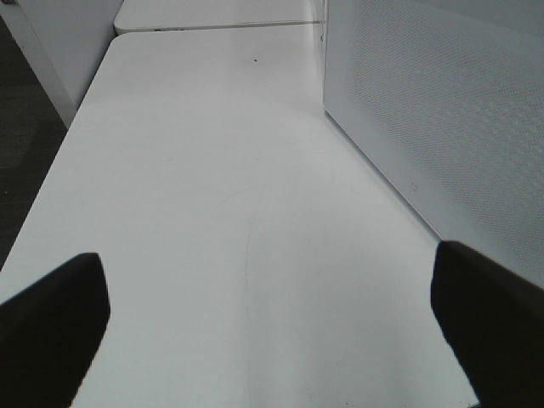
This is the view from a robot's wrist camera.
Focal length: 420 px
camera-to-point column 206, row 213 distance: 45.6 cm
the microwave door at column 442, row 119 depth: 34.8 cm
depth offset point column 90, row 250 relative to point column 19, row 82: -157.7 cm
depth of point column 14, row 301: 9.1 cm
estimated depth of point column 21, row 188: 153.9 cm
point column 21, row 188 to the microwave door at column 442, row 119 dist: 158.6 cm
